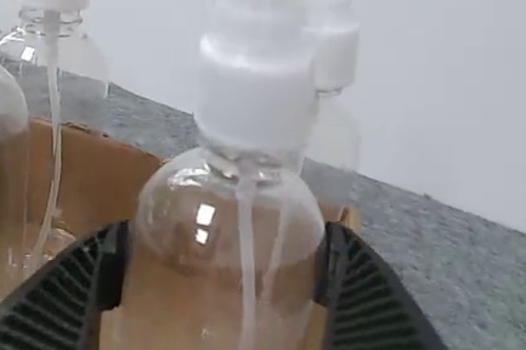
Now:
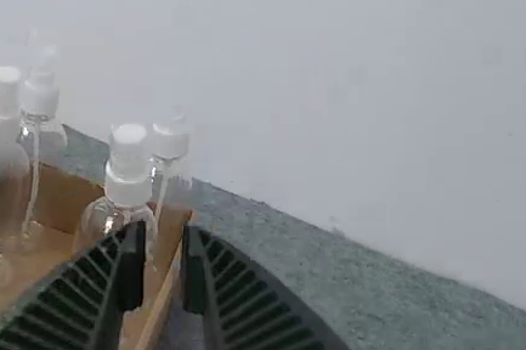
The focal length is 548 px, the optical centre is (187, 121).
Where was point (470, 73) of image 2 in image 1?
out of view
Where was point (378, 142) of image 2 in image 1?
out of view
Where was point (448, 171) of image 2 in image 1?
out of view
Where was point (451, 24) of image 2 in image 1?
out of view
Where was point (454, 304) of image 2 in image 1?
out of view
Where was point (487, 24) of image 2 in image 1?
out of view
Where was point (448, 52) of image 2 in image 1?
out of view
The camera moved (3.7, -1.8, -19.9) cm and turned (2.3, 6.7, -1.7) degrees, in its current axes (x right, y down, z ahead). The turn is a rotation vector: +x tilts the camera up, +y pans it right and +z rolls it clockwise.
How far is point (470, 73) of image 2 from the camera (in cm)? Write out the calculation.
In image 1: out of view, so can't triangulate
Depth ≈ 48.2 cm
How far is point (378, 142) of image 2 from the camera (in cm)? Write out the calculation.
In image 1: out of view, so can't triangulate
Depth ≈ 53.3 cm
